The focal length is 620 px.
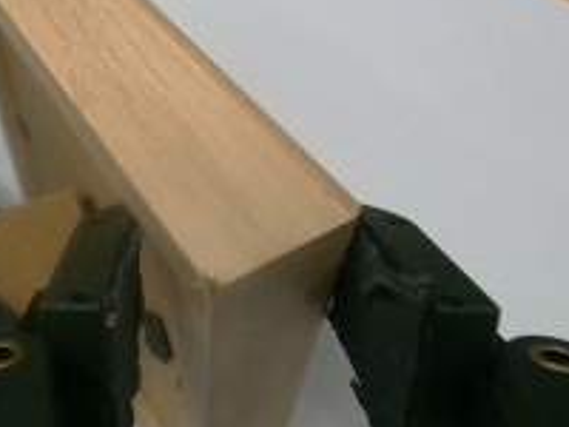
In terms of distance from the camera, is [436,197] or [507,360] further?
[436,197]

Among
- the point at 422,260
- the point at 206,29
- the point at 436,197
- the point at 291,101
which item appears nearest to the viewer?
the point at 422,260

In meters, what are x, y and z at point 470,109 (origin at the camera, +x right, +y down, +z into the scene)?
(0.078, -0.045, 0.285)

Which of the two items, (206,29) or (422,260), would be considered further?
(206,29)

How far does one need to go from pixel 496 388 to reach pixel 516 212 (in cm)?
19.1

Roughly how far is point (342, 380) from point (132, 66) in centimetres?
13.5

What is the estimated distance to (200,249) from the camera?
80mm

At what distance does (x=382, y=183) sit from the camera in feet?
0.84

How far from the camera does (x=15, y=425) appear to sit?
53mm

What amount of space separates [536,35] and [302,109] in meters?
0.12

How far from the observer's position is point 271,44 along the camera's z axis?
309mm

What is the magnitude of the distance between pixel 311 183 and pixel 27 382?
47 millimetres

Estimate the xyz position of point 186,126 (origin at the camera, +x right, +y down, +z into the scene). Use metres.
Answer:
(-0.015, -0.013, 0.092)

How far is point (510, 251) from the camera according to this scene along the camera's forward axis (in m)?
0.24

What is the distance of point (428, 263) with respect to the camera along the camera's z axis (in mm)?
82

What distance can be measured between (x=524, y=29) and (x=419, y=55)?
0.06 metres

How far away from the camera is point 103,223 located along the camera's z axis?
8.7 centimetres

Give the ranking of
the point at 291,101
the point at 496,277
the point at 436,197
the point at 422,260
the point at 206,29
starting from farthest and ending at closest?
the point at 206,29 → the point at 291,101 → the point at 436,197 → the point at 496,277 → the point at 422,260

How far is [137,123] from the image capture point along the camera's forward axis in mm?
92

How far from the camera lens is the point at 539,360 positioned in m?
0.07

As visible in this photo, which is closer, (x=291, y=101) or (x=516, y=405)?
(x=516, y=405)

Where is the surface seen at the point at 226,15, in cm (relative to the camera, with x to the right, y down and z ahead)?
(-3.1, -10.2, 32.2)

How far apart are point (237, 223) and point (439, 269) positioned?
0.03 metres
